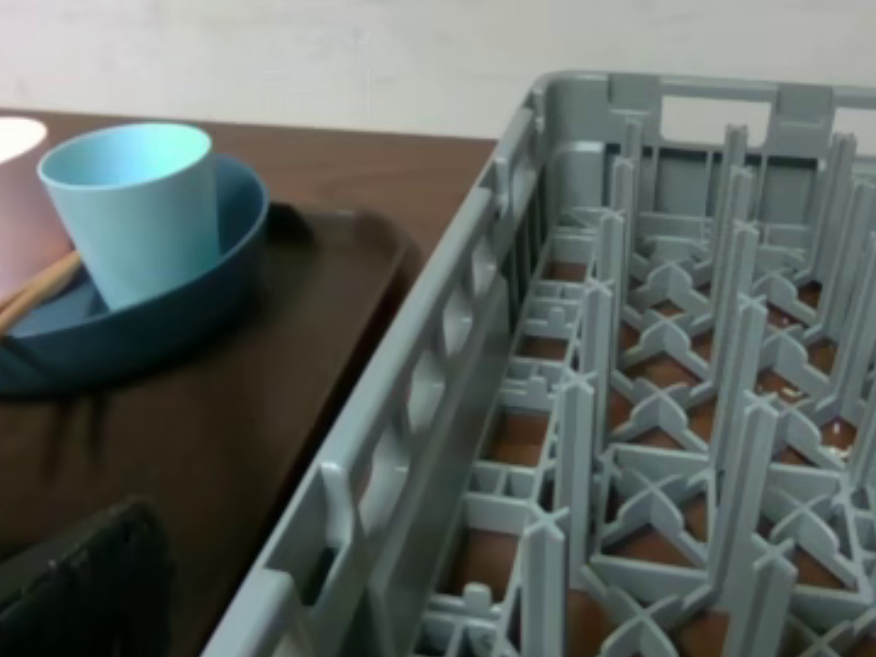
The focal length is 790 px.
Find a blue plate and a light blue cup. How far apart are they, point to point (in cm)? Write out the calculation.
Blue plate: at (79, 344), depth ≈ 33.7 cm
Light blue cup: at (127, 198), depth ≈ 34.6 cm
Gap across the image ≈ 6.6 cm
Depth gap = 34.6 − 33.7 = 0.9 cm
Total distance = √(gap across the image² + depth gap²) = √(6.6² + 0.9²) = 6.7 cm
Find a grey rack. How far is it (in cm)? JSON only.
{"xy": [663, 538], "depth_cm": 28.6}
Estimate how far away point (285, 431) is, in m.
0.34
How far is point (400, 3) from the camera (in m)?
0.58
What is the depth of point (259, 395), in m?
0.36
